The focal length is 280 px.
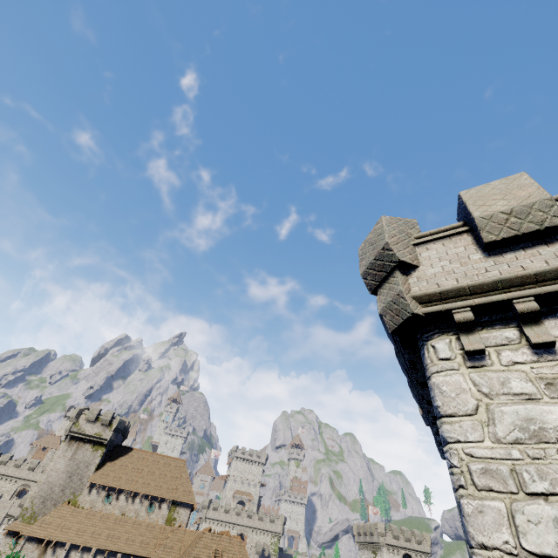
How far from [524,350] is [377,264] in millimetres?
3354

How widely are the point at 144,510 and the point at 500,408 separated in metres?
51.5

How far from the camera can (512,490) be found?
3.89 meters

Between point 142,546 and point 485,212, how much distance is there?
165ft

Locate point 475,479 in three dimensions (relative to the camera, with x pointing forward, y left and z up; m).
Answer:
(4.14, -2.92, -2.99)

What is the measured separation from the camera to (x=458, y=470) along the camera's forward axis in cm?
436

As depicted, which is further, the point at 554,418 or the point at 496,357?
the point at 496,357

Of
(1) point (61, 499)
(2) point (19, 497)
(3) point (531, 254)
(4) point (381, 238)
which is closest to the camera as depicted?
(3) point (531, 254)

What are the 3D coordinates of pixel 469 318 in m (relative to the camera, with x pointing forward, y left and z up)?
(5.43, -3.71, -0.77)

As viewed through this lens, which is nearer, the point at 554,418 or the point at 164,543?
the point at 554,418

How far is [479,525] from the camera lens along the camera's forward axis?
3861 mm

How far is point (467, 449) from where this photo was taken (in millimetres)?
4414

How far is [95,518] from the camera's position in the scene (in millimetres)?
36156

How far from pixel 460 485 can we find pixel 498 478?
52 centimetres

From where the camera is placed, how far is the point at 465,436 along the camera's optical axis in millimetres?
4531

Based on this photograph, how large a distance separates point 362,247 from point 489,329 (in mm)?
3896

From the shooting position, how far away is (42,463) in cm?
7244

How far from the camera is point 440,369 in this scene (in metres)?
5.41

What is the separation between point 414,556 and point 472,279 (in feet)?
248

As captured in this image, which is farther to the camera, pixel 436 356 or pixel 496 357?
pixel 436 356

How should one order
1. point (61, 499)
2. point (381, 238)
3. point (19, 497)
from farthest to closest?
1. point (19, 497)
2. point (61, 499)
3. point (381, 238)

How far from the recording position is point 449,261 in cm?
638

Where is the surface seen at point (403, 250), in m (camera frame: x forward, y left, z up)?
(6.87, -3.06, 0.70)
